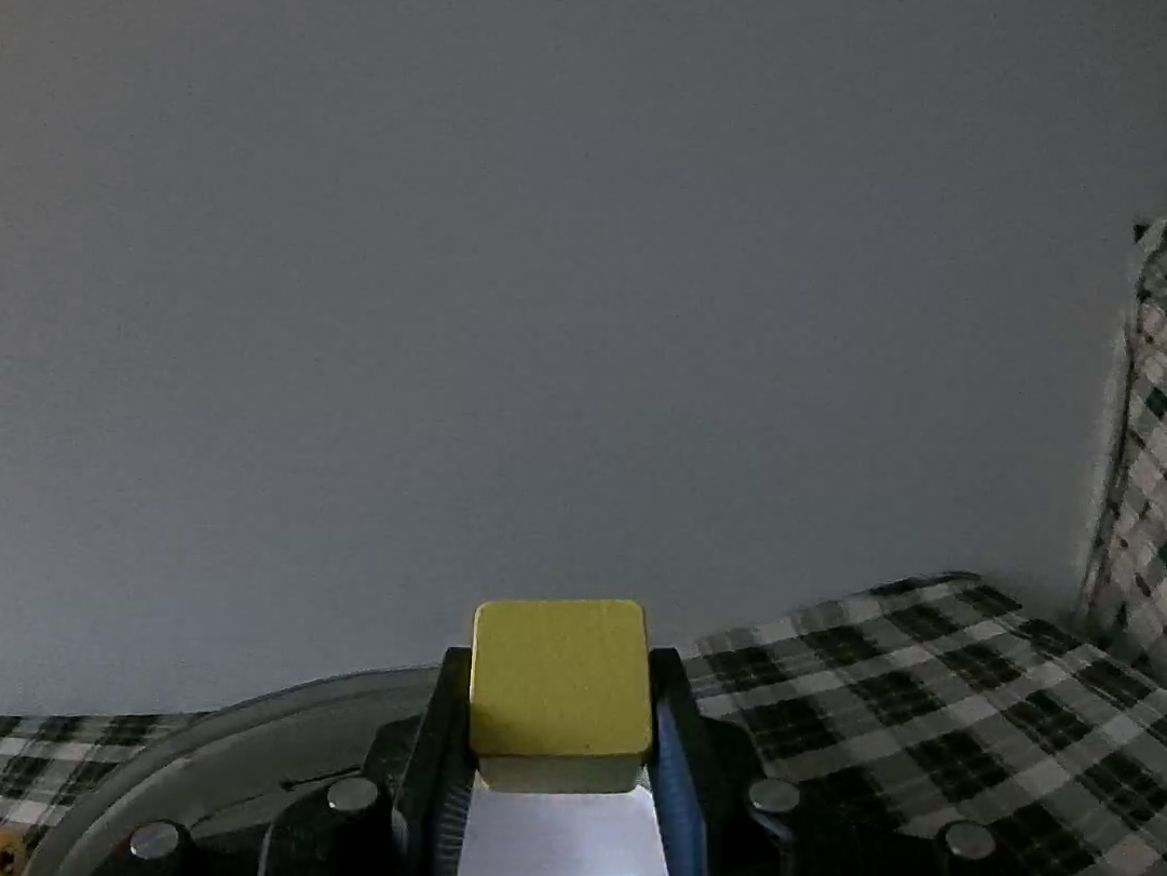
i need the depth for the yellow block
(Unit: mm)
106
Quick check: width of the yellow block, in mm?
30
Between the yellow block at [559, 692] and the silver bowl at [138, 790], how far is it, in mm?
237
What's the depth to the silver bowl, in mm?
226
